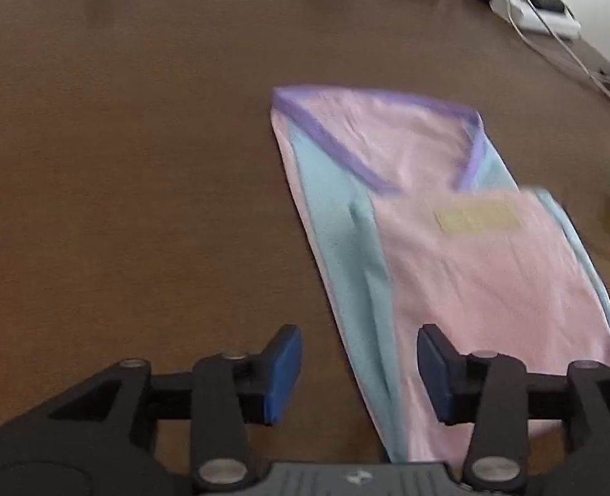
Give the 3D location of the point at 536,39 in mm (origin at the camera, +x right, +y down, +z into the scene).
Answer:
(317, -290, 546)

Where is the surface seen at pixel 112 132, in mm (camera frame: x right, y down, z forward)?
(-127, -72, 279)

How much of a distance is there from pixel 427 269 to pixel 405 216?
0.108 ft

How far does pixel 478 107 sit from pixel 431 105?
6.0cm

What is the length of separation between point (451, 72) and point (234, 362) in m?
0.398

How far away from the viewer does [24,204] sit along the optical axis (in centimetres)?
23.1

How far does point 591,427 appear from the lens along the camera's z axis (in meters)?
0.064

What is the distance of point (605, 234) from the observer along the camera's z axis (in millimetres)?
300

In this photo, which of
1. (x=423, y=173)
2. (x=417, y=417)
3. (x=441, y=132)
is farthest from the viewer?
(x=441, y=132)

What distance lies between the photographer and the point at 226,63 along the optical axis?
35.1cm

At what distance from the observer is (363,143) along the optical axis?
303 millimetres

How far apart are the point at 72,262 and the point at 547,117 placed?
420 mm

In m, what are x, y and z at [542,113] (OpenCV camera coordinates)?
(0.232, -0.131, 0.402)

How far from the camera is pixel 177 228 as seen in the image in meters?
0.240

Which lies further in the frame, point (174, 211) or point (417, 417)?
point (174, 211)

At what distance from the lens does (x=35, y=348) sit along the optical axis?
183mm

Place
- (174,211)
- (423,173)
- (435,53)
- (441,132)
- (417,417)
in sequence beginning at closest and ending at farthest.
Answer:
(417,417) → (174,211) → (423,173) → (441,132) → (435,53)

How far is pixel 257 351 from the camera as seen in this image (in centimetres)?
20.4

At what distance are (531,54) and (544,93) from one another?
109mm

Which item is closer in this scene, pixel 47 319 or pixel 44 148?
pixel 47 319

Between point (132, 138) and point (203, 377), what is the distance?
0.224 metres

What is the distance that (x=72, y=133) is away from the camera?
0.272m

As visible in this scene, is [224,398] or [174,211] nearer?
[224,398]
